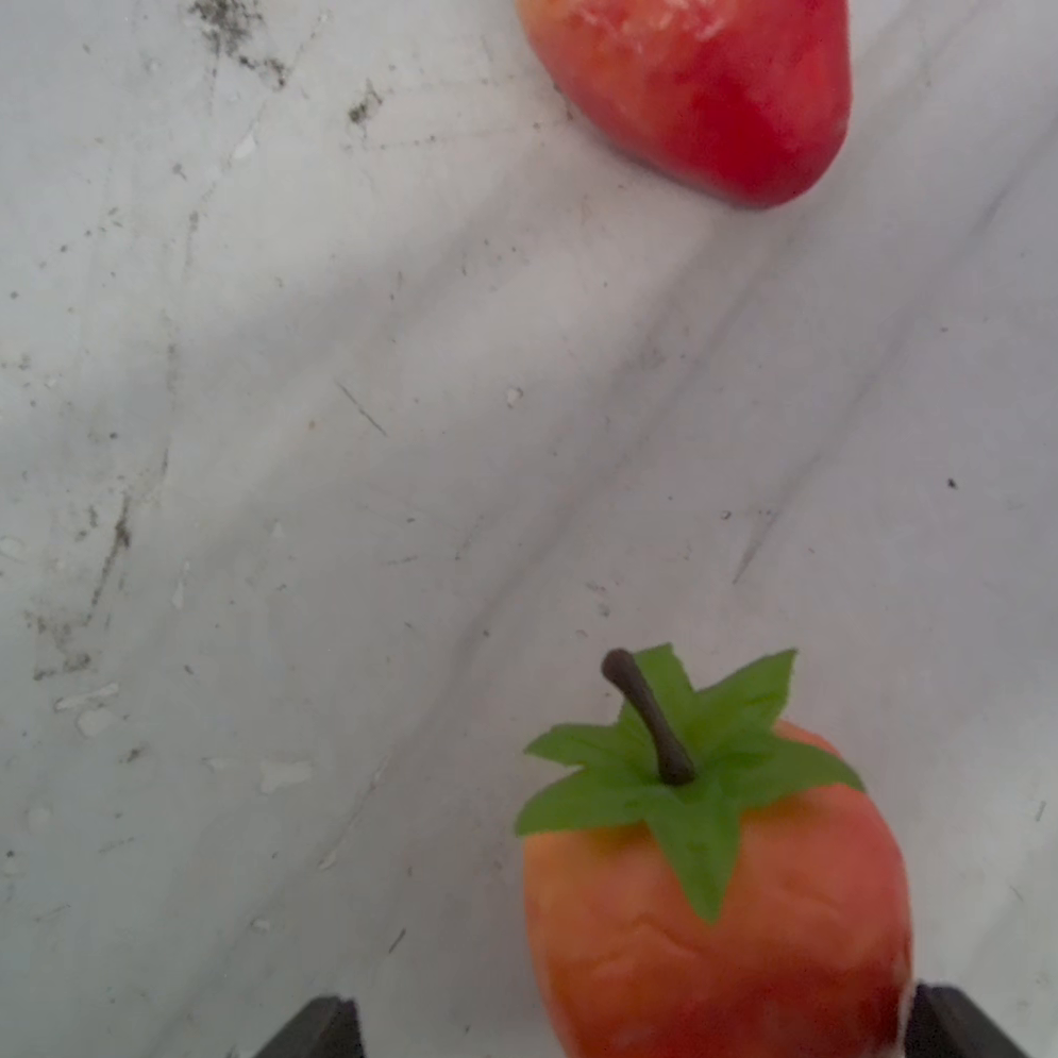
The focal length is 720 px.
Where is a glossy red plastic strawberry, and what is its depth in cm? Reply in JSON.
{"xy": [717, 86], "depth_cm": 12.9}
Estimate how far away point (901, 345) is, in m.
0.155
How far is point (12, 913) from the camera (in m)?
0.128
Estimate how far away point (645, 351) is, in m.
0.151
